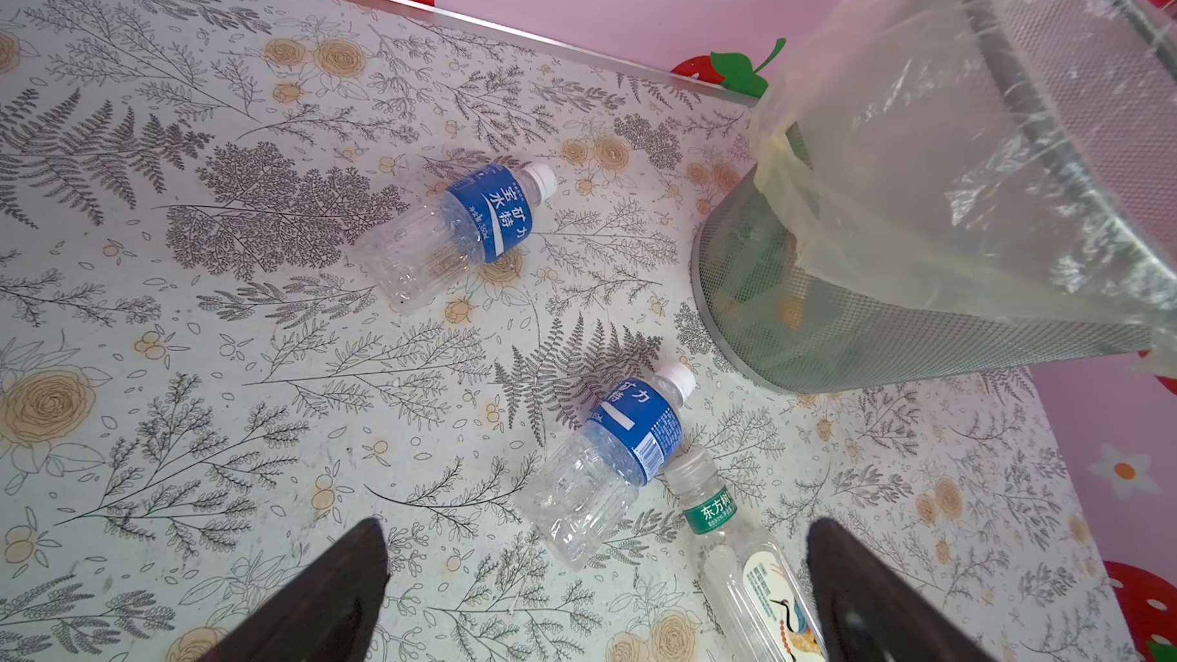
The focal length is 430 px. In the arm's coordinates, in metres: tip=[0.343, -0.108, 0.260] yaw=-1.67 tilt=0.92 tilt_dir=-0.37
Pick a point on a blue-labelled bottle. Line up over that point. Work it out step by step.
Blue-labelled bottle: pixel (577, 496)
Spot straight below the gripper: (480, 512)
Offset right in the picture ~ 0.068 m
Offset up in the picture ~ 0.010 m
Picture right, in the arm's axes = (cos(yaw), sin(yaw)) = (cos(-1.67), sin(-1.67)) = (-0.099, -0.995)
Picture up, in the arm's axes = (-sin(yaw), cos(yaw)) = (0.995, -0.099)
Move = offset right * picture right + offset up * picture up = 0.068 * (-0.099, -0.995) + 0.010 * (0.995, -0.099) = (0.003, -0.069) m
Target = tip + move = (0.343, -0.108) + (0.003, -0.069) = (0.346, -0.177) m
Length of the move = sqrt(0.003**2 + (-0.069)**2) = 0.069 m
Lined up before moving (within 0.02 m)? 0.069 >= 0.02, so no
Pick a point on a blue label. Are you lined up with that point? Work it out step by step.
Blue label: pixel (487, 190)
Spot straight below the gripper: (480, 512)
Offset right in the picture ~ -0.023 m
Offset up in the picture ~ 0.206 m
Picture right, in the arm's axes = (cos(yaw), sin(yaw)) = (cos(-1.67), sin(-1.67)) = (-0.099, -0.995)
Picture up, in the arm's axes = (-sin(yaw), cos(yaw)) = (0.995, -0.099)
Move = offset right * picture right + offset up * picture up = -0.023 * (-0.099, -0.995) + 0.206 * (0.995, -0.099) = (0.207, 0.002) m
Target = tip + move = (0.343, -0.108) + (0.207, 0.002) = (0.550, -0.106) m
Length of the move = sqrt(0.207**2 + 0.002**2) = 0.207 m
Lined up (within 0.02 m)? 0.207 >= 0.02, so no
